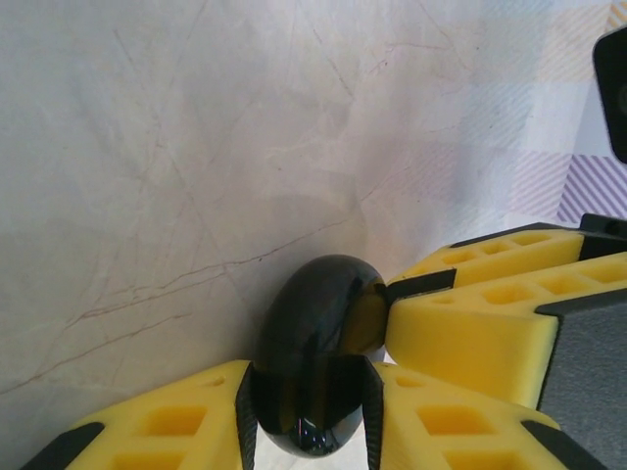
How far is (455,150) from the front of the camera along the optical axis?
166mm

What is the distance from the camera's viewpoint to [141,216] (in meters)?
0.066

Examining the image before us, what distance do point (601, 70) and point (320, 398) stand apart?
151 mm

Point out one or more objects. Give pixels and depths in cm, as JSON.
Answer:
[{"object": "glossy black round charging case", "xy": [318, 313], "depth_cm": 8.7}]

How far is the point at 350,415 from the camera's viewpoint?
0.314 ft

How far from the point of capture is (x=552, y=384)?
0.079 metres

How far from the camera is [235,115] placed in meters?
0.076

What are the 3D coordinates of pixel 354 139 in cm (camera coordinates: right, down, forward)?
(1.3, -2.7, 10.8)

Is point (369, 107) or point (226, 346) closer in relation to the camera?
point (226, 346)

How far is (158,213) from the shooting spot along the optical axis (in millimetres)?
68

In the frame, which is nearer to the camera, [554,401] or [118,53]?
[118,53]

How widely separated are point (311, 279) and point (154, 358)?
3.8cm

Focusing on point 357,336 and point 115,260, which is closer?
point 115,260

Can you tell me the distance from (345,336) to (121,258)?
0.052m

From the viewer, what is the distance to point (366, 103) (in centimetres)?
10.9

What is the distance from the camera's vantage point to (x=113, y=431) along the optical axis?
2.41 inches

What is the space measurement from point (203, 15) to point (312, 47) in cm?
2.9

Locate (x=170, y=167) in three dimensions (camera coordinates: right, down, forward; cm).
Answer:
(-2.4, -1.2, 6.8)
